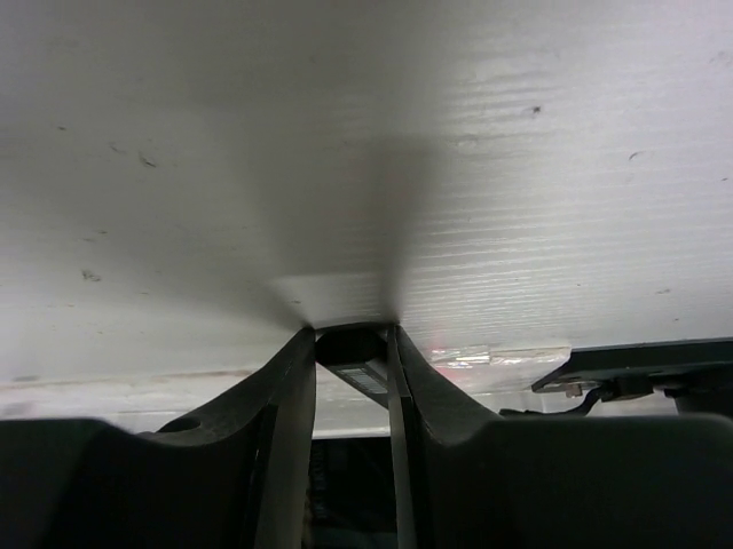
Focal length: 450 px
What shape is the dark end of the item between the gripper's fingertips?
Rounded
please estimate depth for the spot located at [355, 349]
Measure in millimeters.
Somewhere near 144 millimeters.
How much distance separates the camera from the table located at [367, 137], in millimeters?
I'd estimate 61 millimeters.
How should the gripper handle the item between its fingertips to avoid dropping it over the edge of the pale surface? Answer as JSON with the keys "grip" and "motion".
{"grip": "keep both fingers closed firmly but gently on its sides", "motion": "move slowly and release only once it is fully supported"}
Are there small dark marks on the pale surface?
Yes, small dark marks are scattered across the pale surface.
